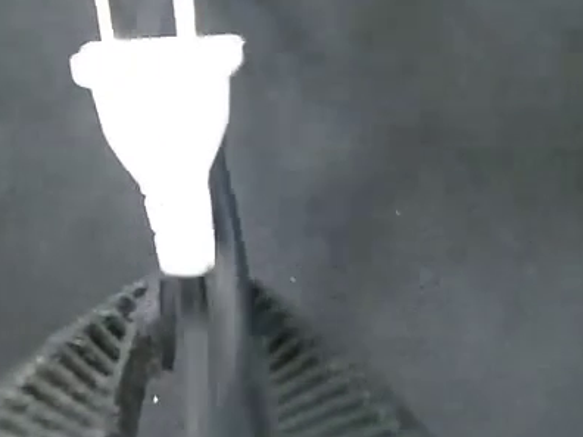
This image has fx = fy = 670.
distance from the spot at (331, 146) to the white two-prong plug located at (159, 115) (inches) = 3.6
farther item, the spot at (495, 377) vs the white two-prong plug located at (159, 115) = spot at (495, 377)
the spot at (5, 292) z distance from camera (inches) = 7.5
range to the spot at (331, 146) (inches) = 7.2
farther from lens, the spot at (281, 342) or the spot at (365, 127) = spot at (365, 127)
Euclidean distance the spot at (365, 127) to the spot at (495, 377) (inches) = 3.2
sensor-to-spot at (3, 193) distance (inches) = 7.2
